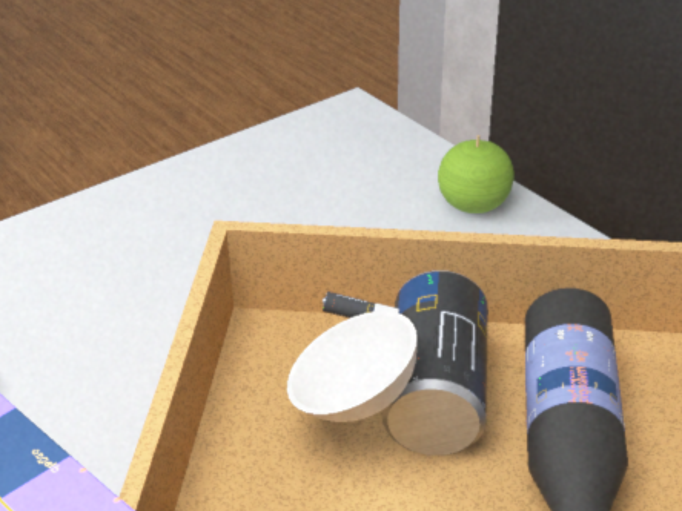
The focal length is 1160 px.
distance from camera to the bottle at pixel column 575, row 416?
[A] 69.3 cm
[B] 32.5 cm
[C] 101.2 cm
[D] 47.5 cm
A
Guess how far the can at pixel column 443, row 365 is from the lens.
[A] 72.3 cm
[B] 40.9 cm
A
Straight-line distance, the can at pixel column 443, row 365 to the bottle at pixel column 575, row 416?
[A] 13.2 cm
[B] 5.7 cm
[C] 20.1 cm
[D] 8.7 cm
D
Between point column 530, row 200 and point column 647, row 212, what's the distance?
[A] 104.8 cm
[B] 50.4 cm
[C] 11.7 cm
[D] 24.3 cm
D
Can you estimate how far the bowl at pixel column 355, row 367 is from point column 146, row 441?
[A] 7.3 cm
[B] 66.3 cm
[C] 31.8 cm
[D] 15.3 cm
D
